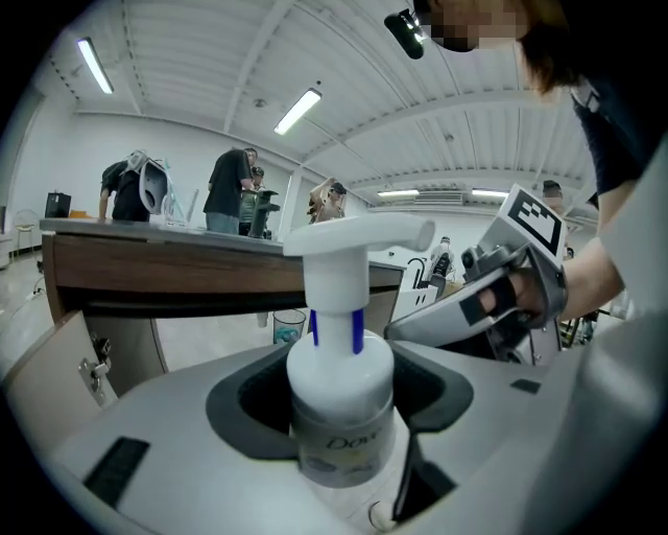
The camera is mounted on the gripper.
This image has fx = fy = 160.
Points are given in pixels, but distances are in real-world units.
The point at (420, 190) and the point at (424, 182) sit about 0.53m from each other.
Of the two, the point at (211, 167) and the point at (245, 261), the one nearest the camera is the point at (245, 261).
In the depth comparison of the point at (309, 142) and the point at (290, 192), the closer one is the point at (309, 142).
